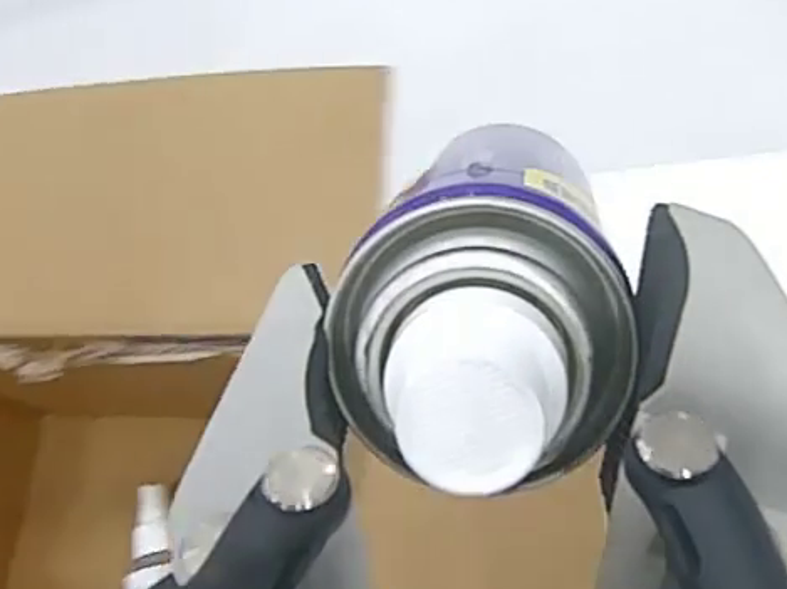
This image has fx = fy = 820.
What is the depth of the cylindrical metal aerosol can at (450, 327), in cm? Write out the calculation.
True size ≈ 4.0 cm
Opposite edges: (329, 377), (617, 260)
Size in pixels = √((617 - 329)² + (377 - 260)²) = 311 px
Distance from the camera = focal length × true size / size in pixels = 820 × 4.0 / 311 = 10.5 cm
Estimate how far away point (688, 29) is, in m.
1.21
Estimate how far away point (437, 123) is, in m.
1.25
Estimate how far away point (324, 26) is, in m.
1.37
